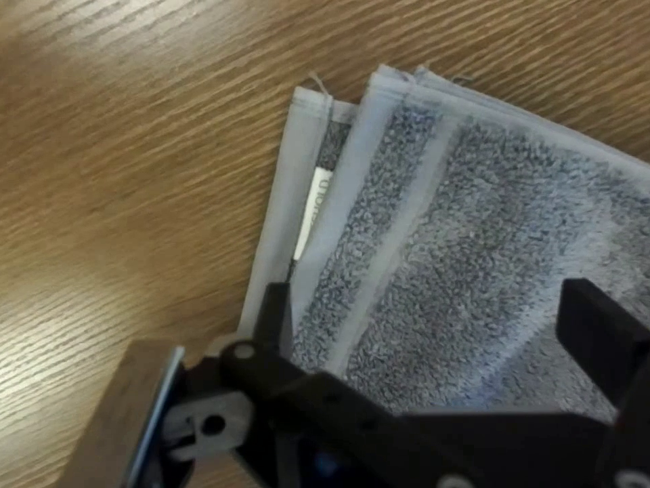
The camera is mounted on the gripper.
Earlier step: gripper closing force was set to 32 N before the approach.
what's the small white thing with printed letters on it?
a fabric label

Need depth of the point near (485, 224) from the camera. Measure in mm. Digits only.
203

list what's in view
A folded grey towel with a white label, a wood-grain surface, and parts of a black gripper.

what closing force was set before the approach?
32 N

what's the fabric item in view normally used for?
drying or wiping things

